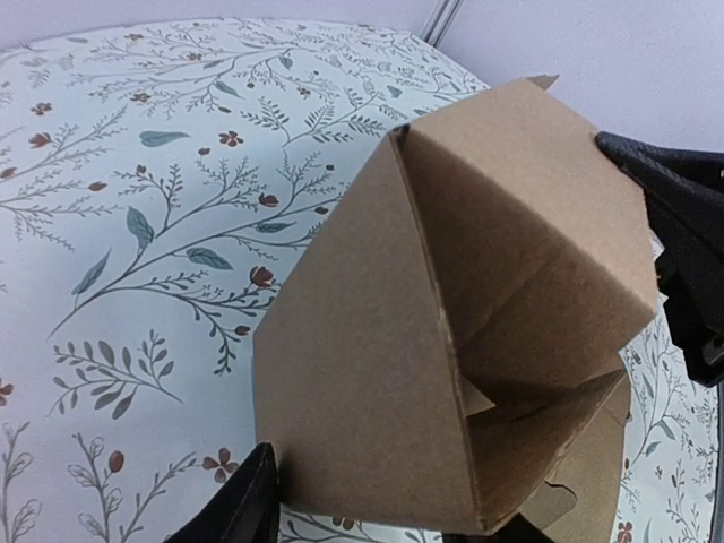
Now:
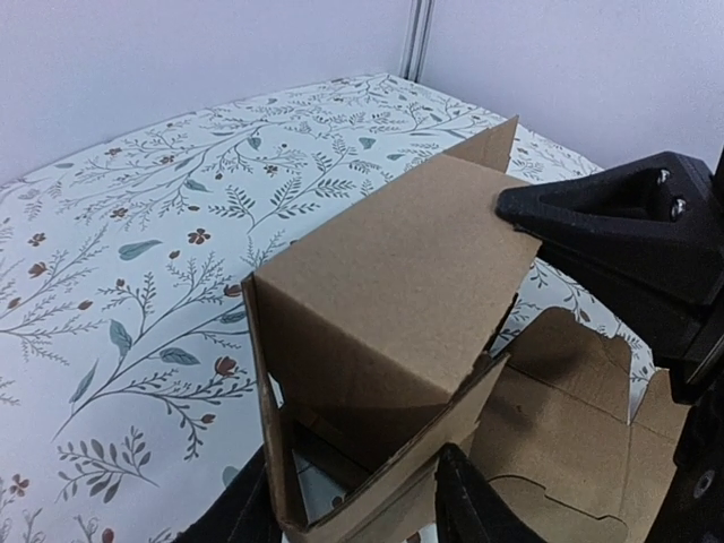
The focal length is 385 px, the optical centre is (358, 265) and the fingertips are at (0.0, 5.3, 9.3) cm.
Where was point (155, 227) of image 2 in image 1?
[182, 120]
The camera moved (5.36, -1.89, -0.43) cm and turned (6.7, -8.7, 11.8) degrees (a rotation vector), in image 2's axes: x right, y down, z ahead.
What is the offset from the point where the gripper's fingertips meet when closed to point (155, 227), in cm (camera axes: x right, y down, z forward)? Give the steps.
Match in image 1: (182, 120)
Lens distortion: large, but it mostly cancels out here
With the camera's turn undone = (182, 120) rotated by (-6.7, 8.7, -11.8) degrees = (234, 205)
Parallax in x = 234 - 155 = 79 px
Pixels from centre = 234 - 358 = -124 px
Depth = (focal length * move right - pixels from centre * move ahead) / parallax = (385 * 5.36 - (-124) * (-0.43)) / 79 = (2063.6 - 53.32) / 79 = 2010.28 / 79 = 25.4 cm
Right of the camera ≈ -14.8 cm
Down from the camera ≈ -2.7 cm
From the fingertips = (right, down, depth) - fingertips = (-14.8, -2.7, 25.4) - (0.0, 5.3, 9.3) = (-14.8, -8.0, 16.1) cm
If I closed now, would that point be between the fingertips? no
